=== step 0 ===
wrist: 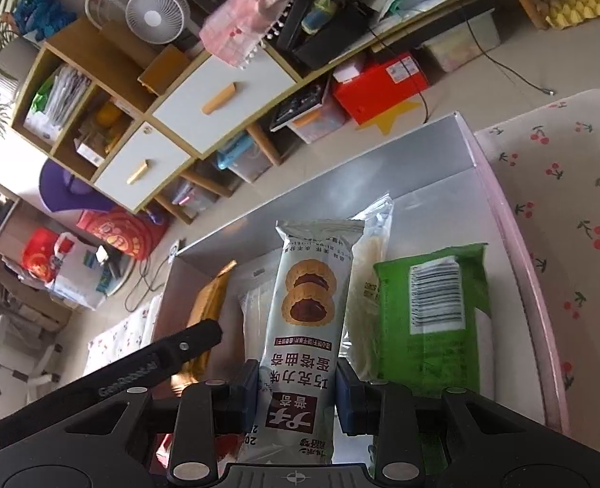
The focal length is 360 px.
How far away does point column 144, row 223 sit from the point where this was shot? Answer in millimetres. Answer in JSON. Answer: {"estimate_mm": 1359}
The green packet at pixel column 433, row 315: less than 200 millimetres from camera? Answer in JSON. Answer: {"estimate": true}
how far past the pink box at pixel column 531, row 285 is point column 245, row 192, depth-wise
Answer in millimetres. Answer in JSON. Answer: {"estimate_mm": 1010}
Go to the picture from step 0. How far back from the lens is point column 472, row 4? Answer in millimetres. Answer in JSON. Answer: {"estimate_mm": 609}
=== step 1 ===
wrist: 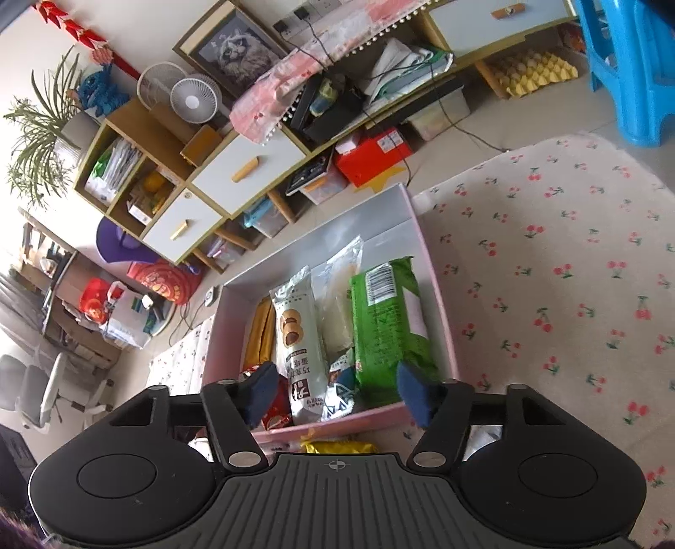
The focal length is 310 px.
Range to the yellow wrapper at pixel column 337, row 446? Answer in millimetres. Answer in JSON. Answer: {"estimate_mm": 200}
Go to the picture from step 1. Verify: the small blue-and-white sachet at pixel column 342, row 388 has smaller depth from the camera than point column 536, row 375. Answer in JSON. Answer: {"estimate": false}
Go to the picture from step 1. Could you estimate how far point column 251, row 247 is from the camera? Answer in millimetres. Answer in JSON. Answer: {"estimate_mm": 1233}
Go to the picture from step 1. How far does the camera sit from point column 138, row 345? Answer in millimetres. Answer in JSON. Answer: {"estimate_mm": 1612}
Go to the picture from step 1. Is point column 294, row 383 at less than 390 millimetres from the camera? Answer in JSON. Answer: {"estimate": true}
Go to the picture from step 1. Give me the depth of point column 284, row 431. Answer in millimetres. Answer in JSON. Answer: {"estimate_mm": 203}
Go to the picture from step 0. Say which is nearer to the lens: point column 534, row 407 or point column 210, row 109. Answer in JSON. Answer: {"estimate": "point column 534, row 407"}
